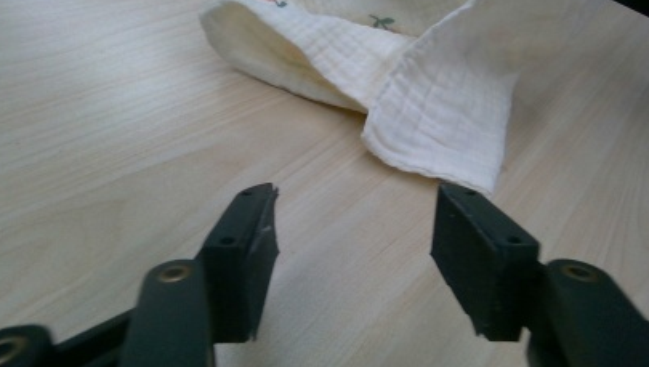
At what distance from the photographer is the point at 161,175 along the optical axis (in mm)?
158

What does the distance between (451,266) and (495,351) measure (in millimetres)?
75

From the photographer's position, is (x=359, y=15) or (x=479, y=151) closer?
(x=479, y=151)

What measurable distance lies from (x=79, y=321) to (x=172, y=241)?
40mm

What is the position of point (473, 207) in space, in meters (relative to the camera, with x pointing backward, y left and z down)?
(-0.085, -0.037, 0.006)

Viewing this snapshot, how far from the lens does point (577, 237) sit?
0.182 metres

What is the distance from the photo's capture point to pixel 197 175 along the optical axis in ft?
0.529

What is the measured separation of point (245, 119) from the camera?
0.617 ft

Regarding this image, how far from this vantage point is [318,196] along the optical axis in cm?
16.7

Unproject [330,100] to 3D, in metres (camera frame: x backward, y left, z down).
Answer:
(-0.205, -0.004, -0.049)

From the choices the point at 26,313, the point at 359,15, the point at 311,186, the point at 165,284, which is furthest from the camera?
the point at 359,15

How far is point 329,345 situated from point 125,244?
0.089m

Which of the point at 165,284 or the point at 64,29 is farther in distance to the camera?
the point at 64,29

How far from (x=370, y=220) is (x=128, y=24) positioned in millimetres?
195

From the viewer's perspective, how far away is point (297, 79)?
204 mm

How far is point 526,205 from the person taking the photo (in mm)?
189

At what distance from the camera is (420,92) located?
198 millimetres

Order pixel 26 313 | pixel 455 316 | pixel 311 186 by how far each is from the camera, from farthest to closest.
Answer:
pixel 311 186 > pixel 455 316 > pixel 26 313

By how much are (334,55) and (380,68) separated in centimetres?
2.7

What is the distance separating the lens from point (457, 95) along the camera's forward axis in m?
0.210

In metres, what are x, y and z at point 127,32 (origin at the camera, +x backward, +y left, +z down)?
(-0.214, 0.122, -0.093)

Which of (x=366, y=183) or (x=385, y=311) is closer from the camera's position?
(x=385, y=311)

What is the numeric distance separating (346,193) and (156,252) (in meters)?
0.088
